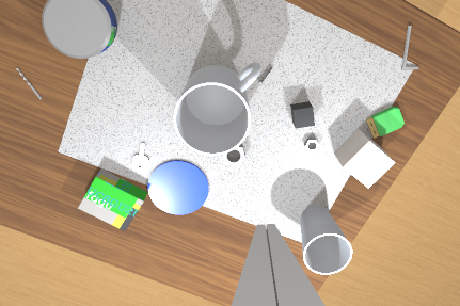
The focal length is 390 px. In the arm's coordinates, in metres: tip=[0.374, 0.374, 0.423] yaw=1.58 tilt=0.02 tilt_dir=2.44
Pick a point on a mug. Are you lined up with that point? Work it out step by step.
Mug: pixel (215, 109)
Going straight down, the gripper lands at: (243, 63)
Offset right in the image ≈ -0.042 m
Offset up in the image ≈ -0.065 m
Image right, in the arm's axes = (cos(yaw), sin(yaw)) = (cos(1.58), sin(1.58)) = (-0.009, 1.000)
Image up, in the arm's axes = (-sin(yaw), cos(yaw)) = (-1.000, -0.009)
Move = offset right * image right + offset up * image up = -0.042 * (-0.009, 1.000) + (-0.065) * (-1.000, -0.009) = (0.065, -0.041) m
Target = tip + move = (0.374, 0.374) + (0.065, -0.041) = (0.439, 0.333) m
Length of the move = sqrt(0.065^2 + (-0.041)^2) = 0.077 m
Lined up (within 0.02 m)? 0.077 >= 0.02, so no
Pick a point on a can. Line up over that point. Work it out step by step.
Can: pixel (79, 22)
Going straight down, the gripper lands at: (243, 63)
Offset right in the image ≈ -0.203 m
Offset up in the image ≈ 0.059 m
Image right, in the arm's axes = (cos(yaw), sin(yaw)) = (cos(1.58), sin(1.58)) = (-0.009, 1.000)
Image up, in the arm's axes = (-sin(yaw), cos(yaw)) = (-1.000, -0.009)
Move = offset right * image right + offset up * image up = -0.203 * (-0.009, 1.000) + 0.059 * (-1.000, -0.009) = (-0.057, -0.204) m
Target = tip + move = (0.374, 0.374) + (-0.057, -0.204) = (0.317, 0.170) m
Length of the move = sqrt((-0.057)^2 + (-0.204)^2) = 0.212 m
Lined up before moving (within 0.02 m)? 0.212 >= 0.02, so no
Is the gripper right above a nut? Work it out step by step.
Nut: pixel (237, 159)
Going straight down, the gripper lands at: (243, 63)
Offset right in the image ≈ -0.010 m
Offset up in the image ≈ -0.142 m
Image right, in the arm's axes = (cos(yaw), sin(yaw)) = (cos(1.58), sin(1.58)) = (-0.009, 1.000)
Image up, in the arm's axes = (-sin(yaw), cos(yaw)) = (-1.000, -0.009)
Move = offset right * image right + offset up * image up = -0.010 * (-0.009, 1.000) + (-0.142) * (-1.000, -0.009) = (0.142, -0.009) m
Target = tip + move = (0.374, 0.374) + (0.142, -0.009) = (0.516, 0.365) m
Length of the move = sqrt(0.142^2 + (-0.009)^2) = 0.142 m
Lined up (within 0.02 m)? 0.142 >= 0.02, so no
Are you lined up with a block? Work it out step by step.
Block: pixel (302, 114)
Going straight down, the gripper lands at: (243, 63)
Offset right in the image ≈ 0.081 m
Offset up in the image ≈ -0.067 m
Image right, in the arm's axes = (cos(yaw), sin(yaw)) = (cos(1.58), sin(1.58)) = (-0.009, 1.000)
Image up, in the arm's axes = (-sin(yaw), cos(yaw)) = (-1.000, -0.009)
Move = offset right * image right + offset up * image up = 0.081 * (-0.009, 1.000) + (-0.067) * (-1.000, -0.009) = (0.066, 0.082) m
Target = tip + move = (0.374, 0.374) + (0.066, 0.082) = (0.440, 0.456) m
Length of the move = sqrt(0.066^2 + 0.082^2) = 0.105 m
Lined up (within 0.02 m)? 0.105 >= 0.02, so no
